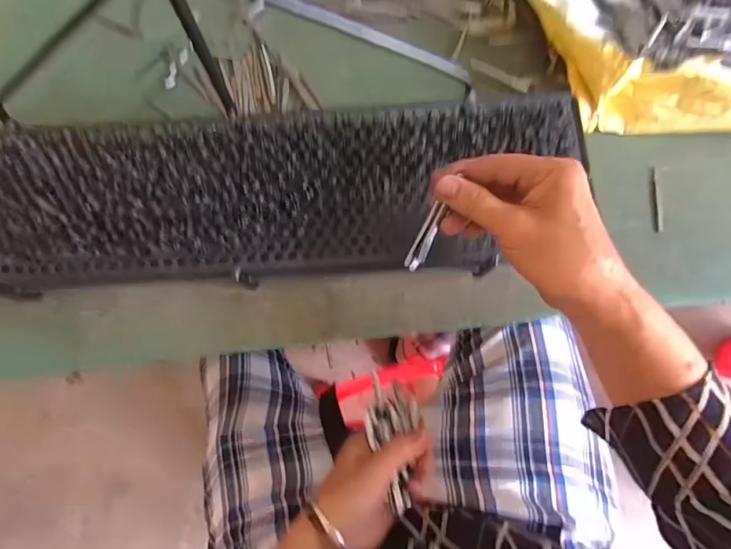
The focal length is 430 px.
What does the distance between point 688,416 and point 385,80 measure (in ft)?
1.273

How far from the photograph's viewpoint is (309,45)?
46.6cm

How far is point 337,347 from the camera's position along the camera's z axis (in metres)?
1.006

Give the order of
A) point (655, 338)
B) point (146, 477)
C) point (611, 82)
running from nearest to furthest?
point (655, 338) < point (611, 82) < point (146, 477)

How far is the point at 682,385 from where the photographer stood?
0.253 metres

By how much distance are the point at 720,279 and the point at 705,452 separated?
0.244 meters

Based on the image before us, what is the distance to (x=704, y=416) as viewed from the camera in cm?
25.2

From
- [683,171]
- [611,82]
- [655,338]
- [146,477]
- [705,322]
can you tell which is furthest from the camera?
[705,322]

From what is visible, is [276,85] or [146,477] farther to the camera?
[146,477]

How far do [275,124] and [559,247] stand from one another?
0.248 metres

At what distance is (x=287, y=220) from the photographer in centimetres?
35.5

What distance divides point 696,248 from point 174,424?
39.71 inches

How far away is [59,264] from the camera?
359mm

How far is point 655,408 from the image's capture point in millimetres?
264

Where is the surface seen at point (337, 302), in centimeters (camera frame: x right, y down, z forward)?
(-2.9, 2.7, 42.3)

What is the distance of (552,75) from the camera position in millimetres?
467

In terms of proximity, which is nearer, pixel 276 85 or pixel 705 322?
pixel 276 85

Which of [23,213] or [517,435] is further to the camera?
[517,435]

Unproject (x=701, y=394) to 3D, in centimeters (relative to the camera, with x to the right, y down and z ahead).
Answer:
(18.7, 6.7, 25.1)

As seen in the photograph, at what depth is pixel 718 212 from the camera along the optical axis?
0.441 metres

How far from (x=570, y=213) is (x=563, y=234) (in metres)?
0.013

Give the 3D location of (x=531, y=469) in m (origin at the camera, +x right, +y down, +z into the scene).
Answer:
(0.156, 0.184, 0.416)
